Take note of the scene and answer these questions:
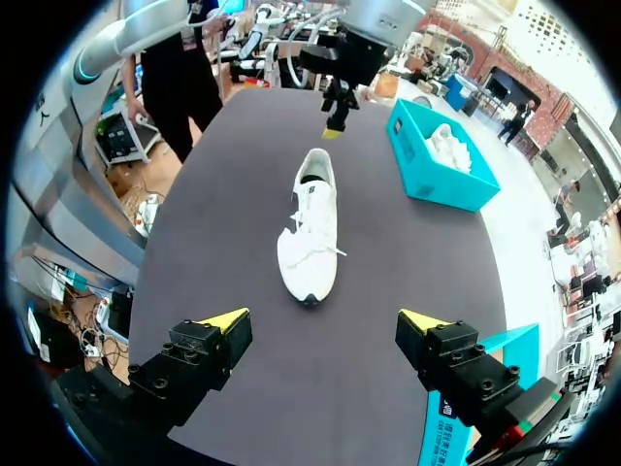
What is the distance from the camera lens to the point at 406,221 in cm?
48.3

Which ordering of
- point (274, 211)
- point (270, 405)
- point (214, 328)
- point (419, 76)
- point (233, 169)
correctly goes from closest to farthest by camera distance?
point (214, 328) < point (270, 405) < point (274, 211) < point (233, 169) < point (419, 76)

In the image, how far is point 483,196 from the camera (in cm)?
48.1

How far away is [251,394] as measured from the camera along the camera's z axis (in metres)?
0.263

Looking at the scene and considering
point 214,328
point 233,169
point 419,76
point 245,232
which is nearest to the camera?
point 214,328

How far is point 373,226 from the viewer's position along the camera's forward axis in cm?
45.9

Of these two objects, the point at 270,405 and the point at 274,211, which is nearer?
the point at 270,405

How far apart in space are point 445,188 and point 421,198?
0.078 m

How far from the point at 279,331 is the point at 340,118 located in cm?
36.6

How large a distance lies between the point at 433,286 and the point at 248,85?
85.50 inches

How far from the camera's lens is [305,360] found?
12.24 inches

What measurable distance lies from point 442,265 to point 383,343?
24.5 centimetres

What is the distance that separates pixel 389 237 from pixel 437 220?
0.177 m

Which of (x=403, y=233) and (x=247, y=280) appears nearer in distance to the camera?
(x=247, y=280)

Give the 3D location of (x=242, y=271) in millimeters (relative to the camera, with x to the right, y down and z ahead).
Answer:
(-158, 63, 365)

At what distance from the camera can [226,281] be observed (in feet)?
1.151

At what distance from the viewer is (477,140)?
8.686 feet

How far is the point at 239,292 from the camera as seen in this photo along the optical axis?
1.134 feet

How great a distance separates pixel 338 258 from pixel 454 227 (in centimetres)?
37.1

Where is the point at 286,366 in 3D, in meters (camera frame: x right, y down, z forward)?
(-0.066, 0.222, 0.301)

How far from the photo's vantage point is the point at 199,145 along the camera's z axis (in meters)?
0.500

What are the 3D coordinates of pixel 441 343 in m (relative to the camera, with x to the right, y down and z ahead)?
(0.044, 0.040, 0.061)

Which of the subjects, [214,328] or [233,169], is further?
[233,169]
